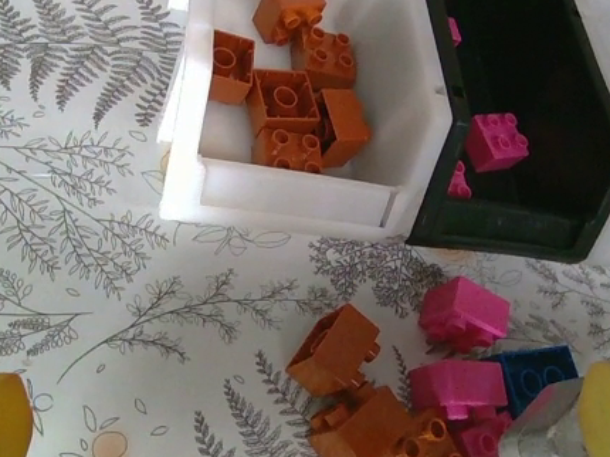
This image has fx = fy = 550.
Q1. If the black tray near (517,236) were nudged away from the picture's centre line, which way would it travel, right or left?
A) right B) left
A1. A

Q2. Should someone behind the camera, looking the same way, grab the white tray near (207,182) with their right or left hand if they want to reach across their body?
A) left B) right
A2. B

